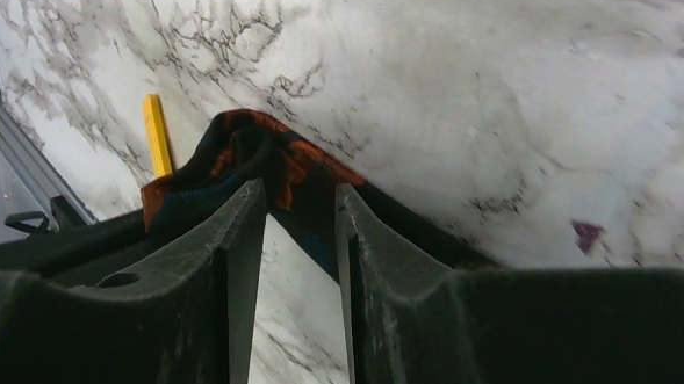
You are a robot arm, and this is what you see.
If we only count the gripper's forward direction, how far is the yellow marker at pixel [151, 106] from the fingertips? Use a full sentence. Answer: To be level with the yellow marker at pixel [151, 106], the gripper must still advance 91 millimetres.
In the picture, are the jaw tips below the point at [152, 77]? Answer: Yes.
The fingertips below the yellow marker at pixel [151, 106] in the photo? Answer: Yes.
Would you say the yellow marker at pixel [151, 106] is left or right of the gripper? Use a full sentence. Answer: From the hand's current position, the yellow marker at pixel [151, 106] is to the left.
